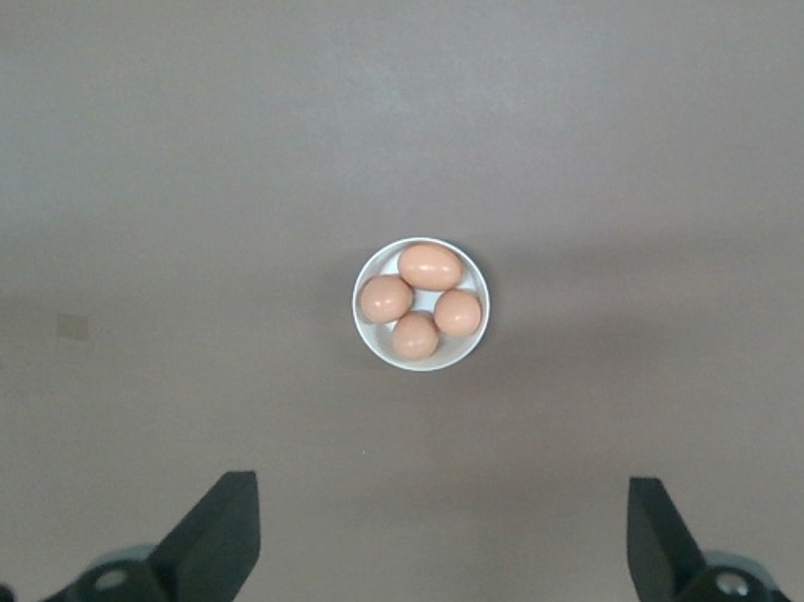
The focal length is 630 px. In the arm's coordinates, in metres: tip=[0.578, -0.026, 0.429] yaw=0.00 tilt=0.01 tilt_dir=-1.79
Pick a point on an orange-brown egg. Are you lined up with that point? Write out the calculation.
Orange-brown egg: at (386, 298)
Spot straight below the gripper: (475, 273)
Error right in the picture ≈ -0.077 m
Error up in the picture ≈ -0.020 m
Picture right, in the arm's axes = (cos(yaw), sin(yaw)) = (cos(0.00), sin(0.00)) = (1.000, 0.000)
Picture up, in the arm's axes = (-sin(yaw), cos(yaw)) = (0.000, 1.000)
Move = error right × picture right + error up × picture up = -0.077 × (1.000, 0.000) + (-0.020) × (0.000, 1.000) = (-0.077, -0.020) m
New position = tip + move = (0.578, -0.026) + (-0.077, -0.020) = (0.501, -0.046) m
Length of the move = √((-0.077)² + (-0.020)²) = 0.080 m
Lined up (within 0.02 m)? 0.080 ≥ 0.02, so no
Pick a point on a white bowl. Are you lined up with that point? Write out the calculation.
White bowl: at (451, 348)
Spot straight below the gripper: (475, 273)
Error right in the picture ≈ -0.022 m
Error up in the picture ≈ -0.068 m
Picture right, in the arm's axes = (cos(yaw), sin(yaw)) = (cos(0.00), sin(0.00)) = (1.000, 0.000)
Picture up, in the arm's axes = (-sin(yaw), cos(yaw)) = (0.000, 1.000)
Move = error right × picture right + error up × picture up = -0.022 × (1.000, 0.000) + (-0.068) × (0.000, 1.000) = (-0.022, -0.068) m
New position = tip + move = (0.578, -0.026) + (-0.022, -0.068) = (0.556, -0.094) m
Length of the move = √((-0.022)² + (-0.068)²) = 0.071 m
Lined up (within 0.02 m)? 0.071 ≥ 0.02, so no
